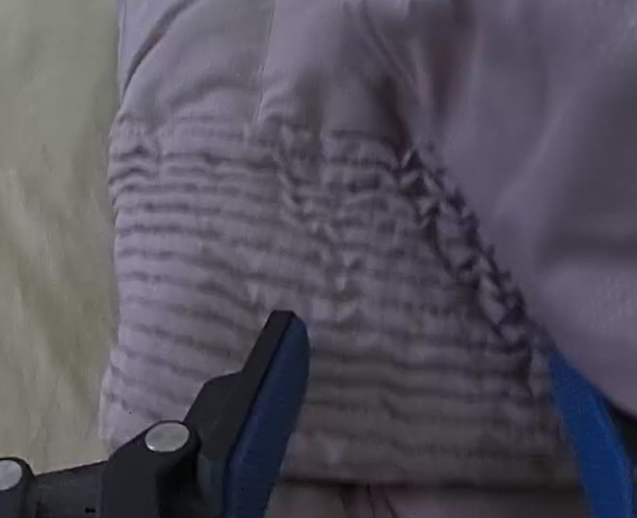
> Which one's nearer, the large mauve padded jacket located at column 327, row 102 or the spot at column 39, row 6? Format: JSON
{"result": "large mauve padded jacket located at column 327, row 102"}
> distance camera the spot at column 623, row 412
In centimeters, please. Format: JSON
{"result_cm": 7.9}
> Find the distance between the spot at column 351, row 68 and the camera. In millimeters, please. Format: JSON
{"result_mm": 136}
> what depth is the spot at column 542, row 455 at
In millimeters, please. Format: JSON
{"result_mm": 116}
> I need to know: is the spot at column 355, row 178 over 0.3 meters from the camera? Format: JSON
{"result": false}
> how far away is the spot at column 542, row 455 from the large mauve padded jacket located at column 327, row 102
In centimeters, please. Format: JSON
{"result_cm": 9.4}
